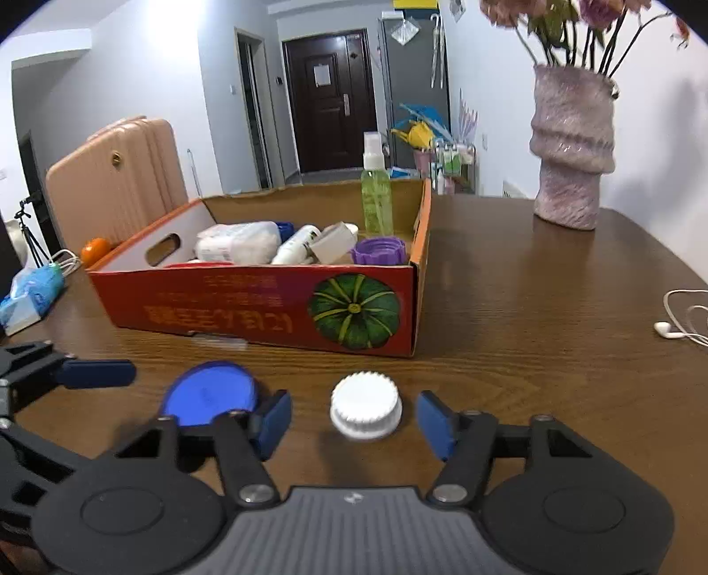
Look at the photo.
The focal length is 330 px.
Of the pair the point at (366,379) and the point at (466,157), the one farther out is the point at (466,157).
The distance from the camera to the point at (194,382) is 0.21 m.
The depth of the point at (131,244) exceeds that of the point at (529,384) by 0.12 m.
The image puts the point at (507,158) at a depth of 1.21 m.
